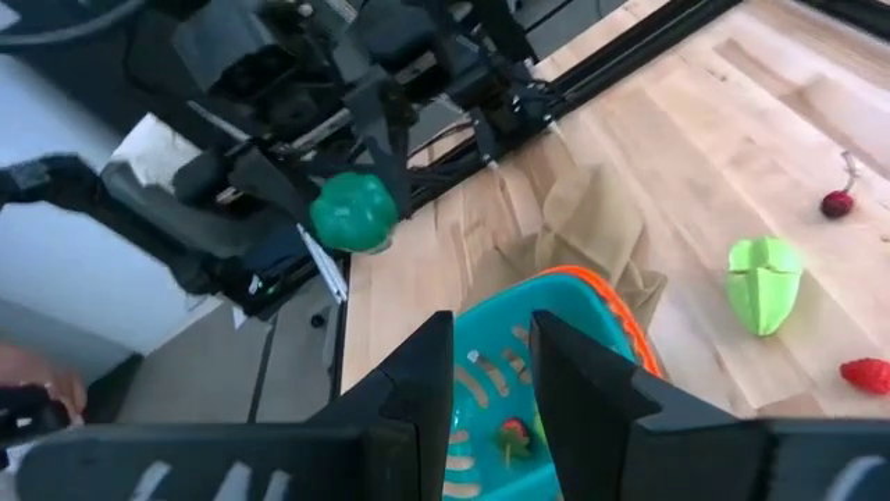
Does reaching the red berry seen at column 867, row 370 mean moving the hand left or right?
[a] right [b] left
a
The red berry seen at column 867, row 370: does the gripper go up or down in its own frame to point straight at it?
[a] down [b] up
a
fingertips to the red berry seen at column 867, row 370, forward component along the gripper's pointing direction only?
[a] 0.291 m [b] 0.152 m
b
